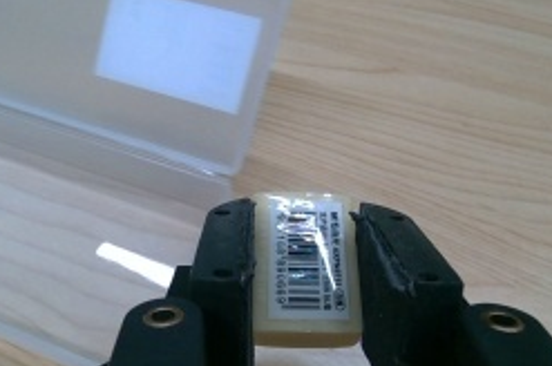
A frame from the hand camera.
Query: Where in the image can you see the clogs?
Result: The camera can't see the clogs from here.
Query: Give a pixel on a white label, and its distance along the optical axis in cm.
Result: (177, 45), 16.2 centimetres
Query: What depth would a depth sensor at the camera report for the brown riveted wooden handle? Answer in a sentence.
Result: I'd need a view that shows the brown riveted wooden handle, and this one doesn't.
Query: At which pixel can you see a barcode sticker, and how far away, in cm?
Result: (307, 268), 9.7 centimetres
